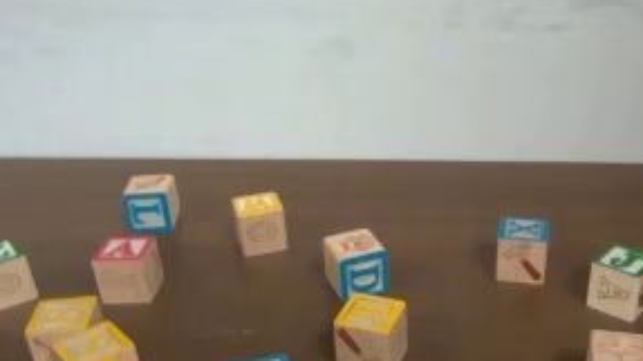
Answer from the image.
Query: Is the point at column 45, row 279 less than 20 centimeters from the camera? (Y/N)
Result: N
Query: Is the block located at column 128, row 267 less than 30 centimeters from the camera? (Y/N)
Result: N
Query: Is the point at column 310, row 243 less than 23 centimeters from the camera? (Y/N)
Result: N
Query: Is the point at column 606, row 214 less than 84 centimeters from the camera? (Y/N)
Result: Y
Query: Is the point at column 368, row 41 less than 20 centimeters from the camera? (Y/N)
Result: N
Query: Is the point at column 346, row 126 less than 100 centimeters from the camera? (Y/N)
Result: Y
